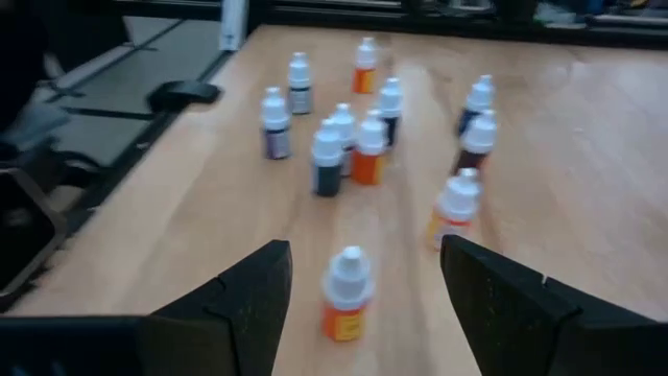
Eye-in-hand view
how much sideways and how much vertical for the gripper to target the orange bottle at (x=344, y=292)
(in centimetres) Tell me briefly. Answer: Move the gripper 0.7 cm left and 2.4 cm down.
I need the approach-axis distance from the fingertips to the orange bottle at (x=344, y=292). (in centimetres) Tell me briefly. Answer: About 0.8 cm, forward only.
